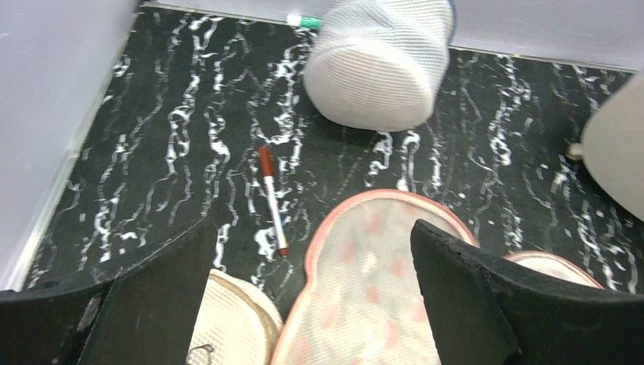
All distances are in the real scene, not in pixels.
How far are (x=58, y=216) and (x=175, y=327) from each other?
380 millimetres

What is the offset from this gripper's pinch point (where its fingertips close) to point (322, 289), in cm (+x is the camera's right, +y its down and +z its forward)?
(0.9, 9.8, 22.2)

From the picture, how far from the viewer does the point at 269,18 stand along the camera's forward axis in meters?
0.524

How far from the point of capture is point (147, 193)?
0.402m

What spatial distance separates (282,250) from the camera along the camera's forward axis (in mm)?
380

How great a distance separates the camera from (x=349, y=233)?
1.304 feet

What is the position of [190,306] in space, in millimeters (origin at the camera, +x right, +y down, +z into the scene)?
(-46, 45, 120)

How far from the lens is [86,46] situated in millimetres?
453

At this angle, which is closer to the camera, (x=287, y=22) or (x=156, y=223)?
(x=156, y=223)

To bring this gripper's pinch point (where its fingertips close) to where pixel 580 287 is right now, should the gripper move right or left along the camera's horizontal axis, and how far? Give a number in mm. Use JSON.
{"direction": "right", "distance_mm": 60}

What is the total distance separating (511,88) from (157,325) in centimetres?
56.7

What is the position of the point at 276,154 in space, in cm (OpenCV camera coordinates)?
(-5.2, -4.0, 43.3)

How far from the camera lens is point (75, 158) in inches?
16.31

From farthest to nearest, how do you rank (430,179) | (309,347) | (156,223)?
(430,179) > (156,223) > (309,347)

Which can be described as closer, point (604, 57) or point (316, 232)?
point (316, 232)

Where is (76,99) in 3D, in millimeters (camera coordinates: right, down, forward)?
(-322, -115, 435)

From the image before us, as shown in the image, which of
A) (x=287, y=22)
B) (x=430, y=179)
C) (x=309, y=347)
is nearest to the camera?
(x=309, y=347)

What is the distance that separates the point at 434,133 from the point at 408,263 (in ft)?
0.622

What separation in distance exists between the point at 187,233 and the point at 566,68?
0.639 metres

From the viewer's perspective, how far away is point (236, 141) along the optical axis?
43.6 cm

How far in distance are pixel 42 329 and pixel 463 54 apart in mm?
593

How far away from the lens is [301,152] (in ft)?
1.432

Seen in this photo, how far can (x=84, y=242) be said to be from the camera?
376 mm

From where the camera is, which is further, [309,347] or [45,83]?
[45,83]

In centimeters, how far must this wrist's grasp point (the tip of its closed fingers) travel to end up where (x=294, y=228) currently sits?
25.2

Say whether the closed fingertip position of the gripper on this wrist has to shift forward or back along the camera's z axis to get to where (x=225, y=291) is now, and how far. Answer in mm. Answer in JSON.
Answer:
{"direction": "forward", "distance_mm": 174}

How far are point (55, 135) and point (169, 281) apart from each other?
432 mm
